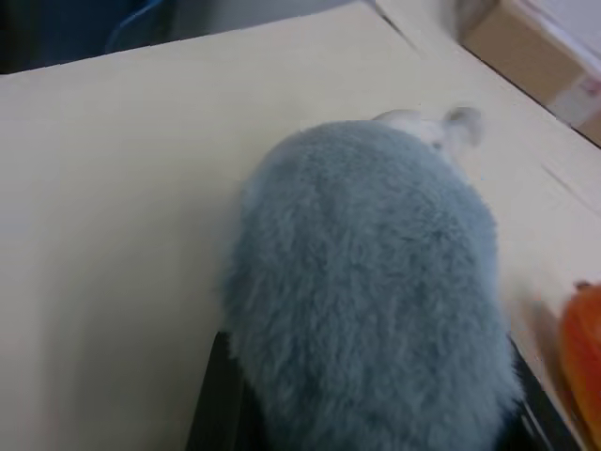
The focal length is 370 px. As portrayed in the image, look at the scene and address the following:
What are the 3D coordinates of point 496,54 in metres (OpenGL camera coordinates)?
(0.180, 0.160, -0.337)

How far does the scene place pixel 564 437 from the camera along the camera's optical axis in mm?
61

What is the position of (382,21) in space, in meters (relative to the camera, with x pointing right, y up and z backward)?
(0.061, 0.152, -0.270)

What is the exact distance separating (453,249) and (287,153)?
0.112ft

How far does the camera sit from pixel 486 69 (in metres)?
0.307

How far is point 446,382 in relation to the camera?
5.4 cm

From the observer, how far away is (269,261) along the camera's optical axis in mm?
61

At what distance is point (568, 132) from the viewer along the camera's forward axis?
324 mm

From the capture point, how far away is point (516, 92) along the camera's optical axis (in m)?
0.310

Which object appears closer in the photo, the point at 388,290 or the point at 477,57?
the point at 388,290

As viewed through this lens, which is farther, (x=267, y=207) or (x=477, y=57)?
(x=477, y=57)

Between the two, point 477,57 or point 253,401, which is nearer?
point 253,401

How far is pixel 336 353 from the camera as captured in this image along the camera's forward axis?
5.4 cm

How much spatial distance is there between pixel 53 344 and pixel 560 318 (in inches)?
7.34

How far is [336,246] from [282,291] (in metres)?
0.011

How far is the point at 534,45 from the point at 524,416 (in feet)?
1.239

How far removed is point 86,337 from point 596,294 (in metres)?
0.187

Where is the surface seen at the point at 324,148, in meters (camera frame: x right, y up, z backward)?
(0.004, 0.014, -0.068)

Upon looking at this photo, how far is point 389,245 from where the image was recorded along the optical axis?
0.193ft

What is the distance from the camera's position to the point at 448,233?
0.201ft
